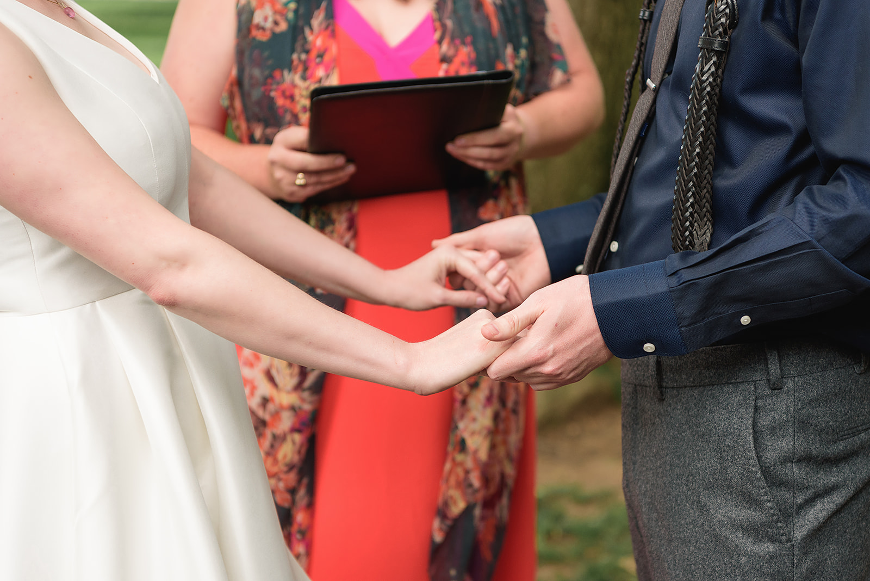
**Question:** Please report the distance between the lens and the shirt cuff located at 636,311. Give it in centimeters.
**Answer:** Approximately 126 cm.

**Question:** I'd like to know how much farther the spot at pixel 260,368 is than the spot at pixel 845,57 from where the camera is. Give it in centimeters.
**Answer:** Approximately 49 cm.

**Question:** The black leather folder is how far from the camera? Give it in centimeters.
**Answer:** Approximately 151 cm.

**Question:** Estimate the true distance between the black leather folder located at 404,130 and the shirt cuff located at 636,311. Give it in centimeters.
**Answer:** Approximately 44 cm.

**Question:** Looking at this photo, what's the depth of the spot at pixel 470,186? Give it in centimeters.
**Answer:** Approximately 167 cm.

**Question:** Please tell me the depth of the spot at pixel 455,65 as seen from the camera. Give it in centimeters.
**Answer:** Approximately 160 cm.

